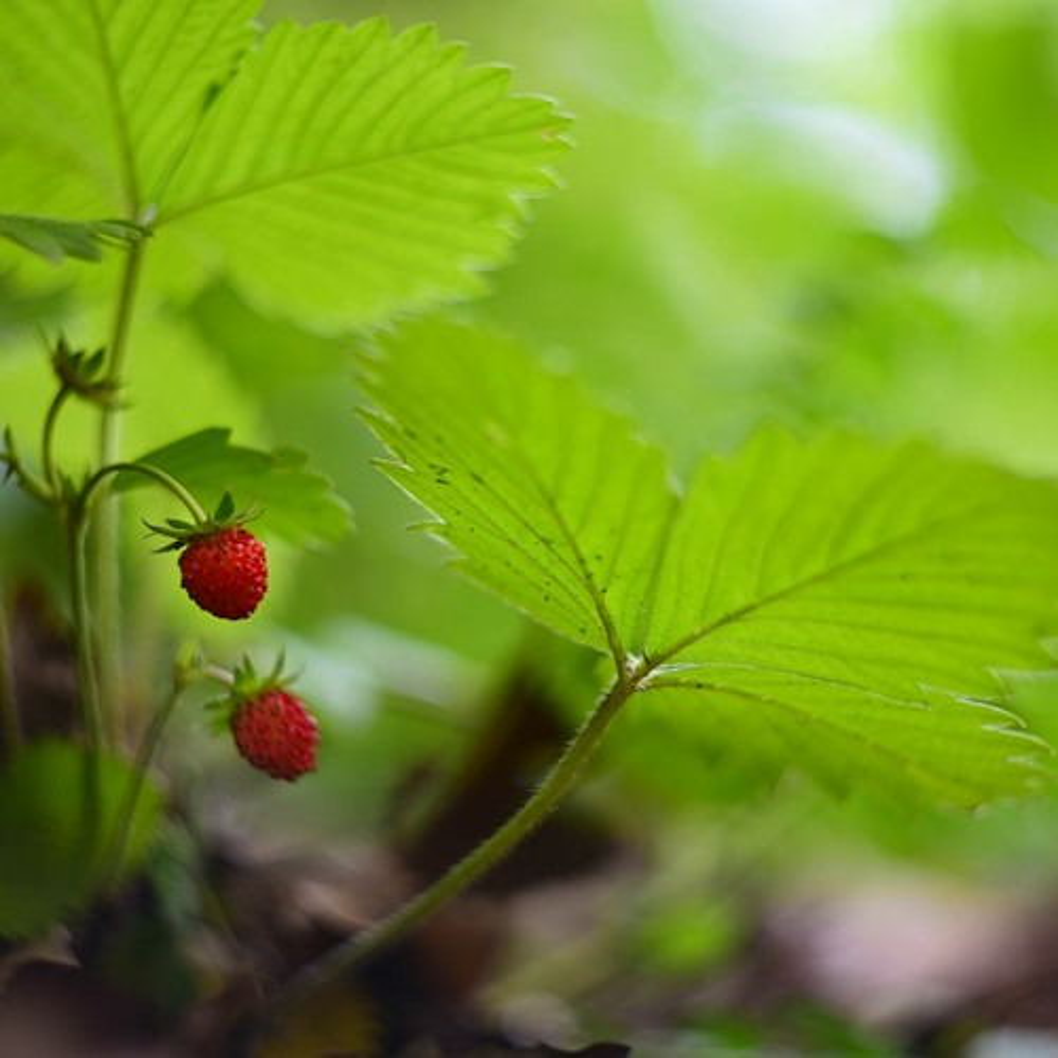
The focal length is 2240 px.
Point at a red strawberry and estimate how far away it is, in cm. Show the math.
Position in the image: (276, 733)
Edges: (246, 699), (307, 771)
Size in pixels = √((307 - 246)² + (771 - 699)²) = 94 px
Physical size ≈ 1.1 cm
Depth = focal length × physical size / size in pixels = 2240 × 1.1 / 94 = 26.2 cm
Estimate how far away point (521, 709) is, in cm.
39.5
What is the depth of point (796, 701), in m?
0.273
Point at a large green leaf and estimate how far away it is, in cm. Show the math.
Position in the image: (362, 172)
Edges: (163, 206), (561, 142)
Size in pixels = √((561 - 163)² + (206 - 142)²) = 403 px
Physical size ≈ 5.2 cm
Depth = focal length × physical size / size in pixels = 2240 × 5.2 / 403 = 28.9 cm
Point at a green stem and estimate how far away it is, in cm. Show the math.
Position in the image: (108, 511)
Edges: (108, 731), (134, 244)
Size in pixels = √((134 - 108)² + (731 - 244)²) = 488 px
Physical size ≈ 6.8 cm
Depth = focal length × physical size / size in pixels = 2240 × 6.8 / 488 = 31.2 cm
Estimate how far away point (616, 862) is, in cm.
41.1
